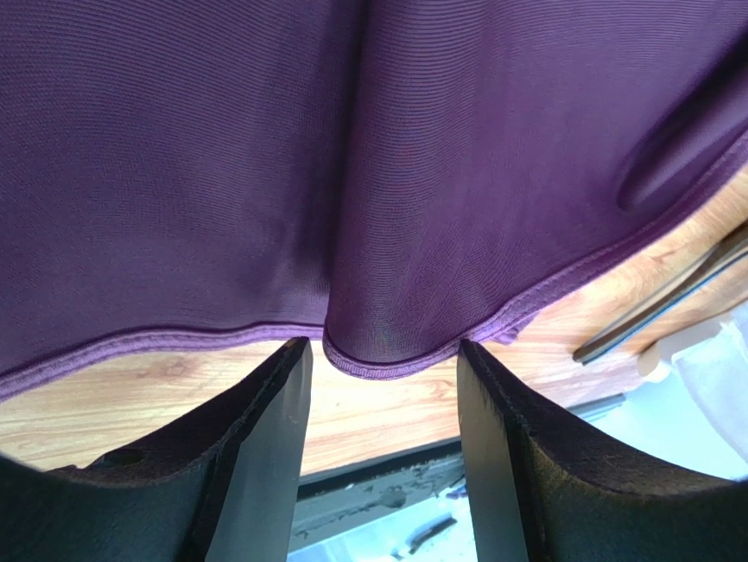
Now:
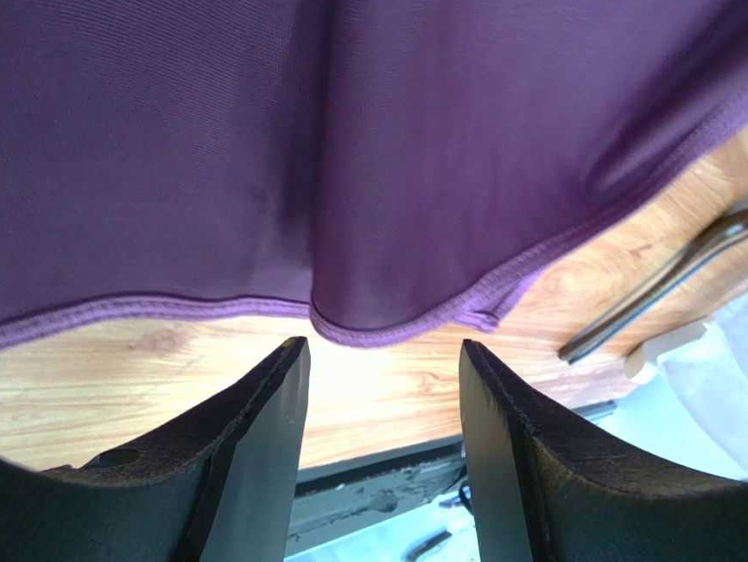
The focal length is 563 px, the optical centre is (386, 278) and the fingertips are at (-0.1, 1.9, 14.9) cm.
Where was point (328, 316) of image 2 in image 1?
[344, 349]
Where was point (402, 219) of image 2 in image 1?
[425, 248]
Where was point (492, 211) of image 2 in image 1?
[519, 234]
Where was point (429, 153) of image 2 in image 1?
[456, 180]
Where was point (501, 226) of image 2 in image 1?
[528, 250]
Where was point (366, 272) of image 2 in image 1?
[385, 302]
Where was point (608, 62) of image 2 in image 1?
[647, 78]
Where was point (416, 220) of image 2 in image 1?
[440, 250]
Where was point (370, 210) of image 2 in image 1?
[393, 242]
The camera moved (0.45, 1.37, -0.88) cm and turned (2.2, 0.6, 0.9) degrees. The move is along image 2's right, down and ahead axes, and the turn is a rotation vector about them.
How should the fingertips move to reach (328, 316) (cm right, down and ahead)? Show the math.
Match in image 1: (344, 349)
Lens distortion: small
Without the rotation = (344, 349) rotated by (-2.2, -0.6, -0.9) degrees = (339, 372)
Shift in y = 372 − 316 = 56 px
Pixels from centre = 372 − 278 = 94 px
Depth = (focal length × move down − pixels from centre × move ahead) / shift = (563 × 1.37 − 94 × (-0.88)) / 56 = (771.31 − (-82.72)) / 56 = 854.03 / 56 = 15.3 cm
Right of the camera = (x − centre x) × depth / focal length = (328 − 386) × 15.3 / 563 = -1.6 cm
Down from the camera = (y − centre y) × depth / focal length = (316 − 278) × 15.3 / 563 = 1.0 cm
Offset = (right, down, depth) − fingertips = (-1.6, 1.0, 15.3) − (-0.1, 1.9, 14.9) = (-1.5, -0.9, 0.4) cm
Is that point where the fingertips would close? maybe
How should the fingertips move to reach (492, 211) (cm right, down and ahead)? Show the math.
Match in image 1: (519, 234)
Lens distortion: small
Without the rotation = (519, 234) rotated by (-2.2, -0.6, -0.9) degrees = (512, 254)
Shift in y = 254 − 211 = 43 px
Pixels from centre = 254 − 278 = -24 px
Depth = (focal length × move down − pixels from centre × move ahead) / shift = (563 × 1.37 − (-24) × (-0.88)) / 43 = (771.31 − 21.12) / 43 = 750.19 / 43 = 17.4 cm
Right of the camera = (x − centre x) × depth / focal length = (492 − 386) × 17.4 / 563 = 3.3 cm
Down from the camera = (y − centre y) × depth / focal length = (211 − 278) × 17.4 / 563 = -2.1 cm
Offset = (right, down, depth) − fingertips = (3.3, -2.1, 17.4) − (-0.1, 1.9, 14.9) = (3.4, -4.0, 2.5) cm
Is that point where the fingertips would close? no
